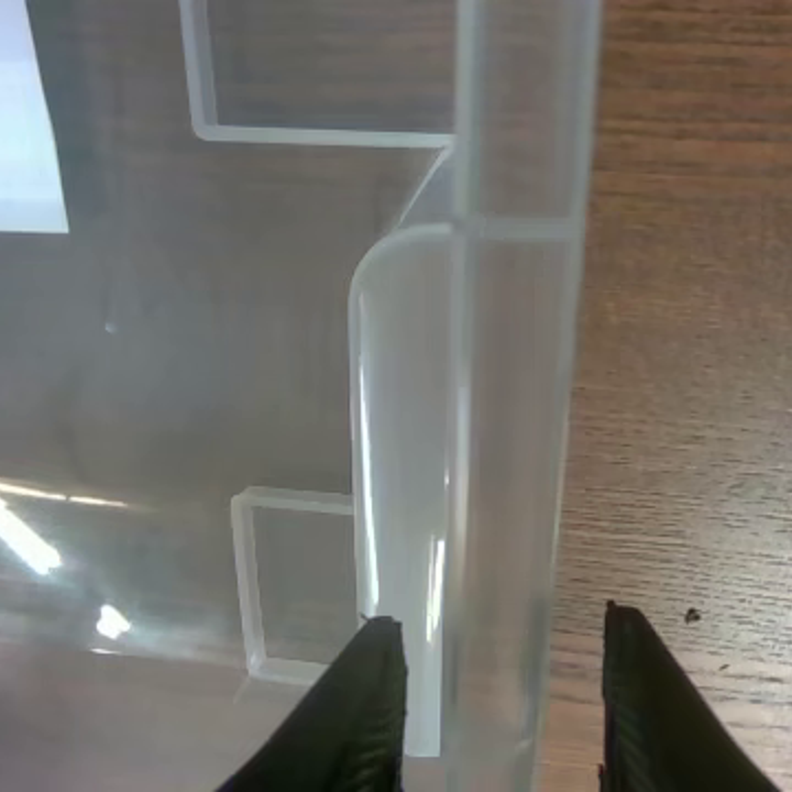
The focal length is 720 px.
Question: Find the left/right offset of the container located at (194,221) relative to the tips of the gripper. Report lengths in centimeters. Tell me briefly.
Answer: 7.7 cm left, approximately.

Question: How much reach is still needed along the approach axis to get level with the container located at (194,221) in centimeters? Answer in a sentence.
Answer: It's 12.5 cm.

Question: up or down in the cam view to aim at the container located at (194,221)
Tell me briefly.
Answer: In the picture, up.

